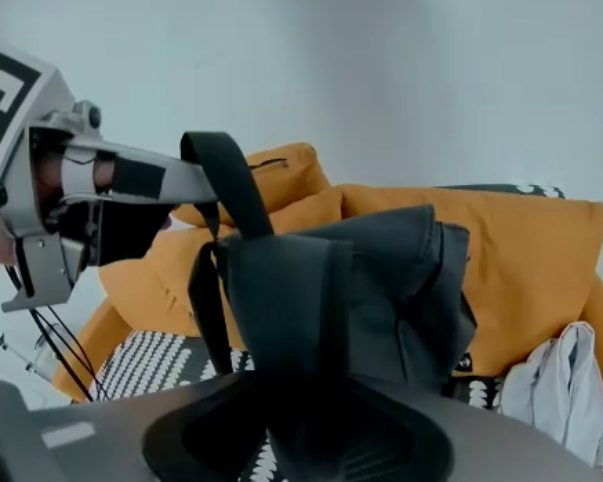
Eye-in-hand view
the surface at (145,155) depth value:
103 millimeters.
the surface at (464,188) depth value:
375 millimeters.
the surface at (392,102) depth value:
346 millimeters.
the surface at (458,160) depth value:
363 millimeters.
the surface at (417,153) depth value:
385 millimeters.
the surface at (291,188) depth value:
338 millimeters.
